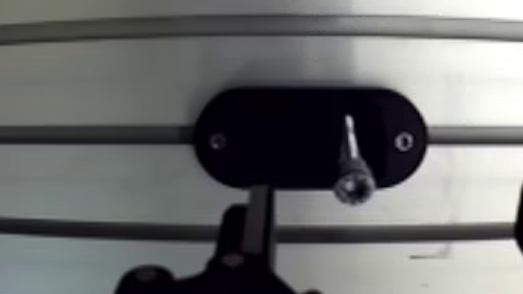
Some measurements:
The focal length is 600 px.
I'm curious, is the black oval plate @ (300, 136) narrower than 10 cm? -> yes
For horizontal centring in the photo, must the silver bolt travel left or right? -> left
